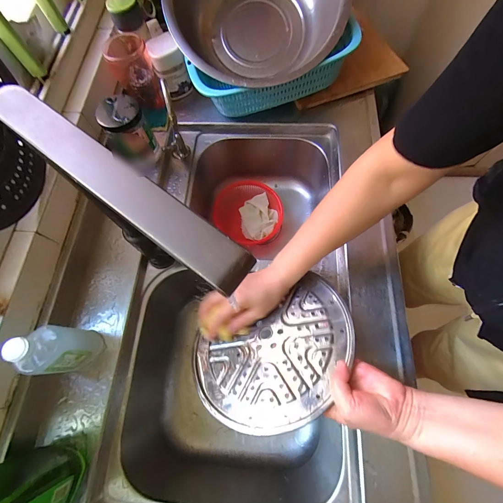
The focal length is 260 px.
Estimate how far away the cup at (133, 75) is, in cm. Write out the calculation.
Opposite edges: (117, 33), (146, 107)
Real size ≈ 17.8 cm
Size in the image = √((146 - 117)² + (107 - 33)²) = 79 px
Depth = focal length × real size / size in the image = 260 × 17.8 / 79 = 58.6 cm
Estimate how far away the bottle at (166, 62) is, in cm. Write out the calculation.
Opposite edges: (156, 36), (186, 96)
Real size ≈ 15.5 cm
Size in the image = √((186 - 156)² + (96 - 36)²) = 67 px
Depth = focal length × real size / size in the image = 260 × 15.5 / 67 = 60.1 cm
